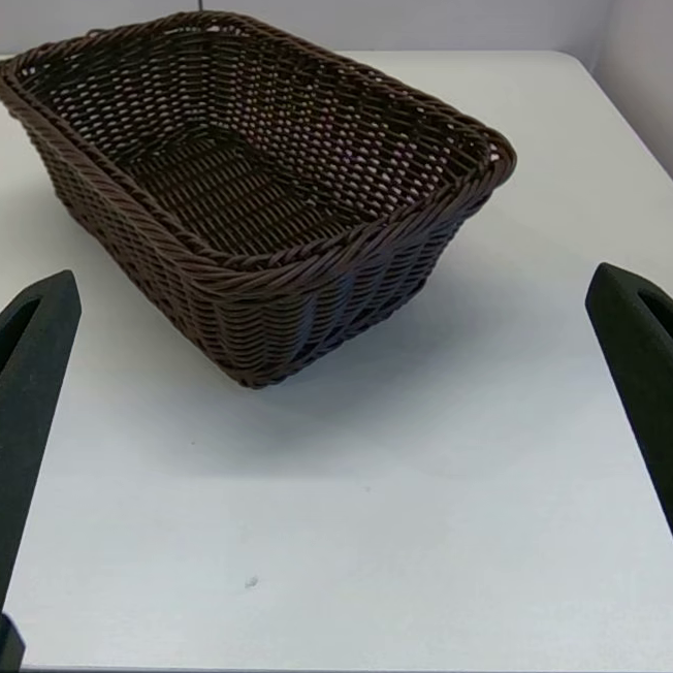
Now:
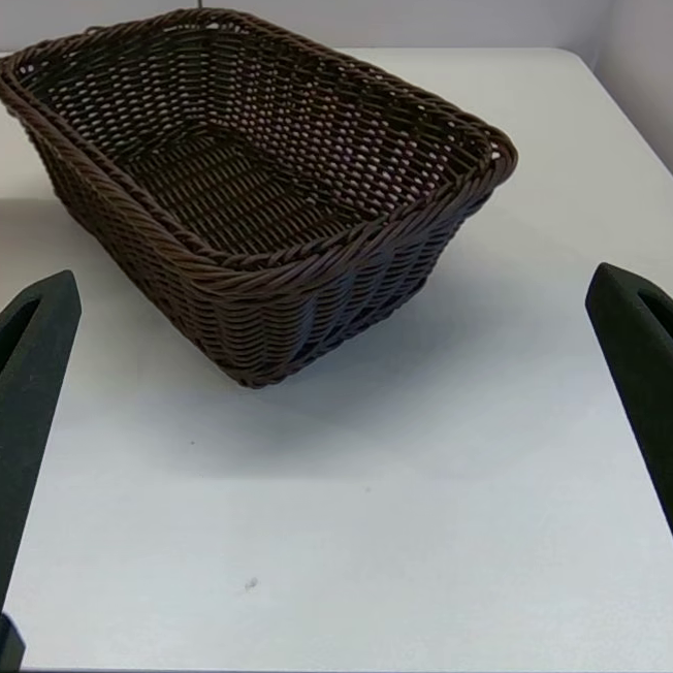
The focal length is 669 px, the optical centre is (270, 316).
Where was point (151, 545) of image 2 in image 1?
[151, 545]
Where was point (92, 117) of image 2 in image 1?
[93, 119]
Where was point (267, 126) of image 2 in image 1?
[268, 128]
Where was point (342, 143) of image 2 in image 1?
[342, 146]
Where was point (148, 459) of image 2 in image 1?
[148, 459]
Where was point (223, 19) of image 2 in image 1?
[224, 21]
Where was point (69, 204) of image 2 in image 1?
[71, 206]
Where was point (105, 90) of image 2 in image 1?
[107, 92]
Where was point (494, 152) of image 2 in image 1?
[493, 154]
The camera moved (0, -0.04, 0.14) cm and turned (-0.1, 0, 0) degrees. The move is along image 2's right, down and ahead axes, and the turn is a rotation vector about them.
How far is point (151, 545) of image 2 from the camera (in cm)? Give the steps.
Same point in image 1: (151, 545)
Lens distortion: small
With the camera's turn undone = (151, 545) rotated by (0.1, 0, 0) degrees = (151, 544)
Disparity in y = 544 - 545 = -1 px, too small to triangulate
Estimated depth: about 26.9 cm
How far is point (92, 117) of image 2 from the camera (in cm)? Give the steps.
Same point in image 1: (93, 119)
Lens distortion: small
With the camera's turn undone = (93, 119) rotated by (0.1, 0, 0) degrees = (93, 118)
Disparity in x = 93 - 92 = 1 px, too small to triangulate
Estimated depth: about 45.3 cm
